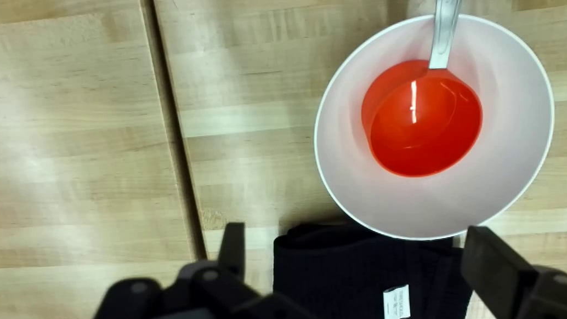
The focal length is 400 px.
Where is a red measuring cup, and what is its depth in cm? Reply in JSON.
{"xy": [441, 131], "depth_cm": 36.7}
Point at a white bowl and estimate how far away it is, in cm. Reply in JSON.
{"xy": [425, 208], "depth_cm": 36.6}
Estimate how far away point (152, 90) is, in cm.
38.8
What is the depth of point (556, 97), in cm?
36.2
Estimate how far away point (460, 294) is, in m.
0.42
